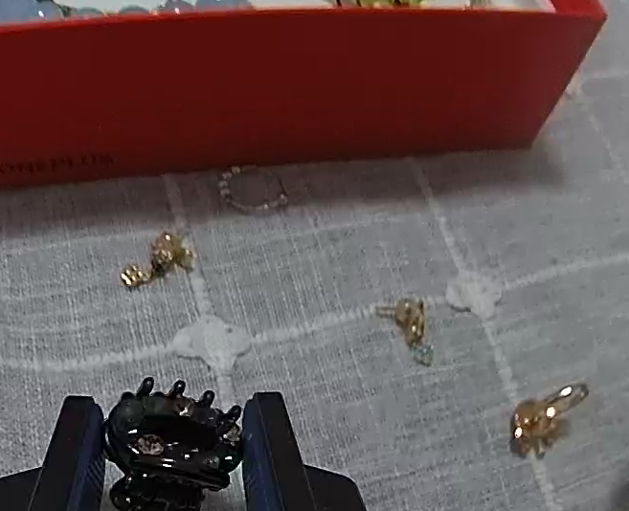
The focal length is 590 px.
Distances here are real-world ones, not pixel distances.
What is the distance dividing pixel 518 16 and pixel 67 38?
0.109 meters

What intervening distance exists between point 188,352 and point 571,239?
11.7 cm

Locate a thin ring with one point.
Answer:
[256, 190]

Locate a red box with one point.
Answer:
(237, 95)

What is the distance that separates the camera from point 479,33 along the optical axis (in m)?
0.167

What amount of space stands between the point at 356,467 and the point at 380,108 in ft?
0.303

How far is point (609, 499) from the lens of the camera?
160mm

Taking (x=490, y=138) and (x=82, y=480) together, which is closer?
(x=82, y=480)

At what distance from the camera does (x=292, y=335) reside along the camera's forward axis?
17.0 centimetres

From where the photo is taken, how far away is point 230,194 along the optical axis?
187 millimetres

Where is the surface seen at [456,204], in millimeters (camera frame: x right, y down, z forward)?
(42, -14, 201)

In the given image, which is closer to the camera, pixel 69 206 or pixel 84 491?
pixel 84 491

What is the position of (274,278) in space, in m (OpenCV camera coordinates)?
(-0.010, 0.006, 0.176)

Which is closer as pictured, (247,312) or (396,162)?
(247,312)

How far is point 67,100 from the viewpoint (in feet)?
0.502

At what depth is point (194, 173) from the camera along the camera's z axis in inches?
7.42

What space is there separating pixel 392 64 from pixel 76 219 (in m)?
0.090

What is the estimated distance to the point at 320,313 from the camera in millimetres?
173

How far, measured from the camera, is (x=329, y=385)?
164mm
